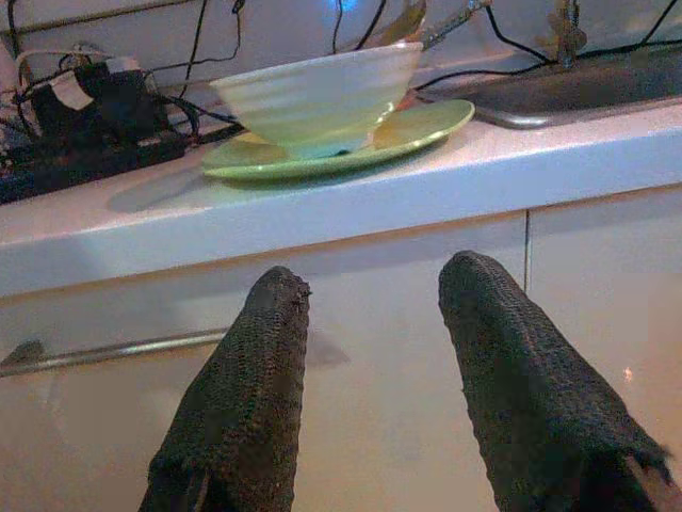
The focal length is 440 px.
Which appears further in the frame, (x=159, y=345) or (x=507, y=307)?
(x=159, y=345)

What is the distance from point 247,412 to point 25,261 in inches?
10.07

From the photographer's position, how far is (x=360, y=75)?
0.255 meters

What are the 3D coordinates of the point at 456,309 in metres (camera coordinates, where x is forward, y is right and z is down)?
(0.093, 0.026, 0.011)

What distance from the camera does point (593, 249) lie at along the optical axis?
0.272 meters

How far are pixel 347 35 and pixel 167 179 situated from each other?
44.3 centimetres

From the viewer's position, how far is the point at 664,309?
0.974ft

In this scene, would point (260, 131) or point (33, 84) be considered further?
point (33, 84)

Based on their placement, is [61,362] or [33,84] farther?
[33,84]

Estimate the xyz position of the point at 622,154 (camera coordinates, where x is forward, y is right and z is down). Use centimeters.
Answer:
(23.6, 16.0, -6.0)

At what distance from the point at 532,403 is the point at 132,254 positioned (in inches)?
9.46

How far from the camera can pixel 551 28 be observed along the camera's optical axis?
664 mm

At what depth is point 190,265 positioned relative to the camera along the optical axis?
9.94 inches

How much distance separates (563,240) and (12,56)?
2.612 feet

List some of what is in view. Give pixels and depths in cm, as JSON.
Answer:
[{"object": "pale green bowl", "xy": [314, 95], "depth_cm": 25.2}]

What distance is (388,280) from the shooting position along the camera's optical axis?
0.274 meters

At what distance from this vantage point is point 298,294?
0.309 ft

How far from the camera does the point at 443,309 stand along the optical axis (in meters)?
0.103
